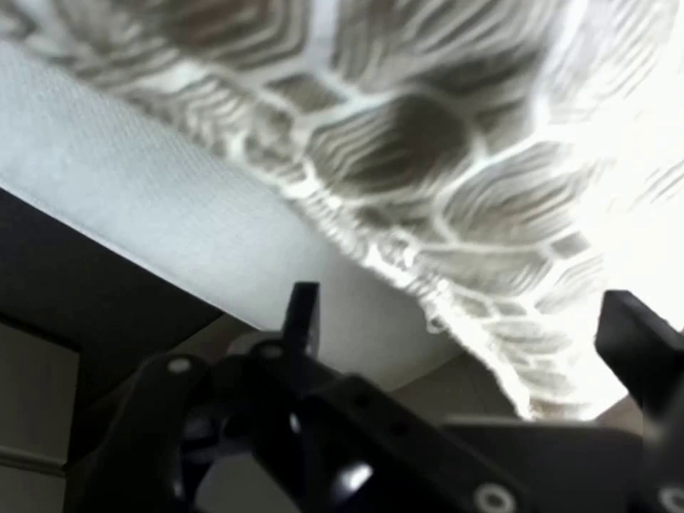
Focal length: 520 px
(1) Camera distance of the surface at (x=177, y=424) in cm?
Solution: 9.1
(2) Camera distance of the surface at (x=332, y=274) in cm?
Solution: 55.5
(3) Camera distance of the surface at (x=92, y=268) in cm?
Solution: 115.5
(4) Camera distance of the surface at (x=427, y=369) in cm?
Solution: 74.1
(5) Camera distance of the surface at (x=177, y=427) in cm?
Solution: 9.0
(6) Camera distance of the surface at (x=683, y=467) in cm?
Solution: 7.5
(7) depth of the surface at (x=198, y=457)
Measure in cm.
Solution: 10.8
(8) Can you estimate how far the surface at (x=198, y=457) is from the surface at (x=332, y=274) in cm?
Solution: 44.8
